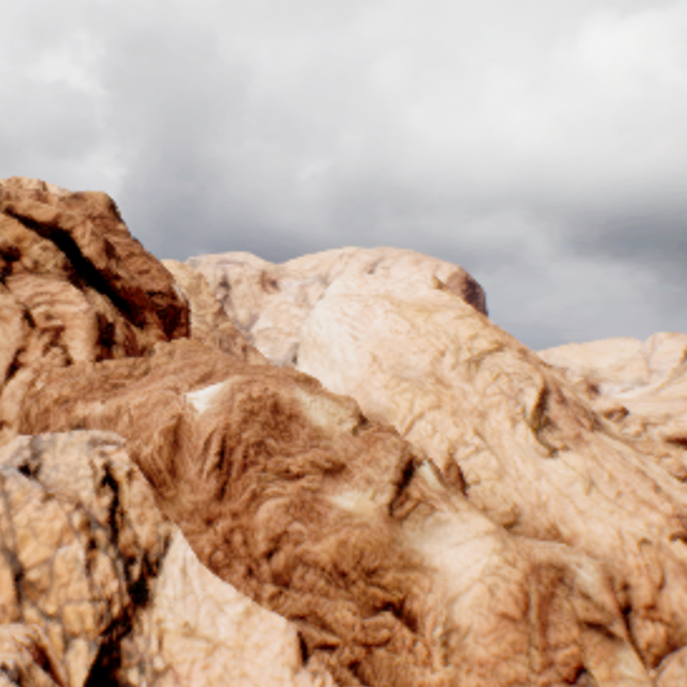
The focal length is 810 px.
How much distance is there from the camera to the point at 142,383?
1338 inches

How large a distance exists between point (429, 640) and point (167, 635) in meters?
8.58

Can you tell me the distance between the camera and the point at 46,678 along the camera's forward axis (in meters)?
18.9

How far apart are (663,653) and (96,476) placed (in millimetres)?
21448

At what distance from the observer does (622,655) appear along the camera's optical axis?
31.7 meters

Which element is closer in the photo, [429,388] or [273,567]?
[273,567]

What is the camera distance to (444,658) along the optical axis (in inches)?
1132

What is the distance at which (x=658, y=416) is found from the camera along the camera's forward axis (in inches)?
3388

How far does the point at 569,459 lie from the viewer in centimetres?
3766

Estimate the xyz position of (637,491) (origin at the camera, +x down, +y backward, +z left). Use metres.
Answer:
(6.03, -38.62, -11.82)

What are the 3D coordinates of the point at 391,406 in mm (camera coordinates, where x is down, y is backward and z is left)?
(2771, -39113, -1793)

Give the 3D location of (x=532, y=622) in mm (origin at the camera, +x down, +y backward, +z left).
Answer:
(8989, -29632, -5710)

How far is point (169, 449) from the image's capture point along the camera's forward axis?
30.2 m

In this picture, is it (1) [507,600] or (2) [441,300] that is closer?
(1) [507,600]

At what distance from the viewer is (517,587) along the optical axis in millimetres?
29846

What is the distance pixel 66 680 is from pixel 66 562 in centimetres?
356

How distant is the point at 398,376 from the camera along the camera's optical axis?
131ft

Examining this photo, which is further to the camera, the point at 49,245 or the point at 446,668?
the point at 49,245

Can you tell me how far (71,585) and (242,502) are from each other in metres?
6.62

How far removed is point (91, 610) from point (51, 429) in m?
11.2

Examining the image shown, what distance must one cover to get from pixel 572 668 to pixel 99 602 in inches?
617

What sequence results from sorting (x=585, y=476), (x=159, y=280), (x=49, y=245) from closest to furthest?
(x=585, y=476)
(x=49, y=245)
(x=159, y=280)

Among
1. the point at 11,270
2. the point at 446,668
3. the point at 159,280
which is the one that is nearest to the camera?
the point at 446,668
